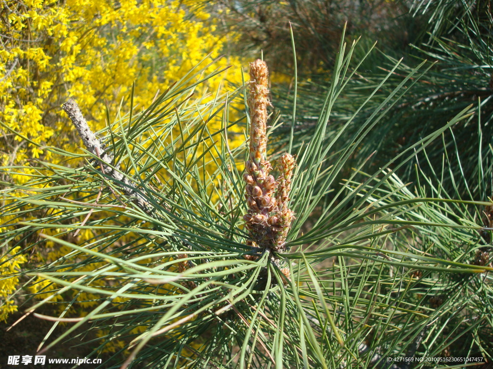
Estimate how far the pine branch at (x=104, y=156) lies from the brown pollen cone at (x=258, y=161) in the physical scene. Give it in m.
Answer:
About 0.08 m.
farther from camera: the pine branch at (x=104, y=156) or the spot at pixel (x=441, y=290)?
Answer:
The spot at pixel (x=441, y=290).
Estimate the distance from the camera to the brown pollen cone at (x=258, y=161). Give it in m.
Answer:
About 0.25 m.
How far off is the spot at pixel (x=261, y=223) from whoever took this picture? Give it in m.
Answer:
About 0.25 m.
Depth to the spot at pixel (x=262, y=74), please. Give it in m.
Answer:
About 0.23 m.
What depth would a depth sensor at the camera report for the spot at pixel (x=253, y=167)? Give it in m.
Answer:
About 0.25 m.
